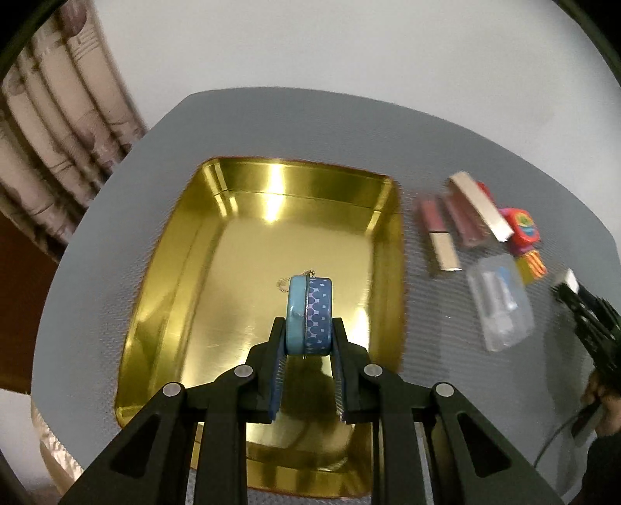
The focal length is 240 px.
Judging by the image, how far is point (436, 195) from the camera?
0.25 m

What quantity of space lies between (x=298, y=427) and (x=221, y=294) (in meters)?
0.14

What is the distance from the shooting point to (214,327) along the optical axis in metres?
0.20

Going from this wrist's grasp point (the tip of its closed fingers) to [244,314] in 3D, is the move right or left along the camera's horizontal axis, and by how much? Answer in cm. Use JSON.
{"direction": "left", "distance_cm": 5.7}

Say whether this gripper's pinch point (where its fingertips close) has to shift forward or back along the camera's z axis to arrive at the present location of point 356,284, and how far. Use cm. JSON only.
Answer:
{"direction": "forward", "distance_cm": 8.0}

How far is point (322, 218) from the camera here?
243mm

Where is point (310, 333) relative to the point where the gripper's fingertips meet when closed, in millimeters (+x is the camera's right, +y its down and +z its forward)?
(1, -3, -28)

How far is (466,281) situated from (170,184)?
41.4cm

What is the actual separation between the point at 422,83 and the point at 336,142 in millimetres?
234

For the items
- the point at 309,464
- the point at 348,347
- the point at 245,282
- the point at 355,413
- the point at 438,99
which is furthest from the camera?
the point at 438,99

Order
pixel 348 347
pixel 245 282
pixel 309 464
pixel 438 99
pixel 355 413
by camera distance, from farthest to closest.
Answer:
pixel 438 99, pixel 245 282, pixel 309 464, pixel 348 347, pixel 355 413

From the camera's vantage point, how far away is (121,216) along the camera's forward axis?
292 mm

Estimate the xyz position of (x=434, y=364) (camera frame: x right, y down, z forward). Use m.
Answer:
(0.111, 0.092, 0.177)

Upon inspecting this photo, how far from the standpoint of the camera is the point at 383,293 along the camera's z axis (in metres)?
0.20

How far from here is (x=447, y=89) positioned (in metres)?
0.30

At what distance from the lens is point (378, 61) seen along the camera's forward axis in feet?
0.98

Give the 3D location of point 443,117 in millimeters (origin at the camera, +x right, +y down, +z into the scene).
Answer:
(257, -277, 344)

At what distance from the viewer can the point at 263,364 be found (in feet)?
0.28

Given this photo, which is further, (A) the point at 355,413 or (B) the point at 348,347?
(B) the point at 348,347

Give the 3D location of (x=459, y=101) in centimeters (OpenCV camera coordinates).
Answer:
(28.5, -30.4, 30.7)

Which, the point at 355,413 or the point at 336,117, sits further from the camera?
the point at 336,117

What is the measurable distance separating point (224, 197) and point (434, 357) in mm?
276

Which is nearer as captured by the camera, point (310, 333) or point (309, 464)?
point (310, 333)

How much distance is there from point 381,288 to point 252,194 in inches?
6.78

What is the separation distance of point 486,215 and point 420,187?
0.321ft

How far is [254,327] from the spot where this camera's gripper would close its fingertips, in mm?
84

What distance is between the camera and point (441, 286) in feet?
0.68
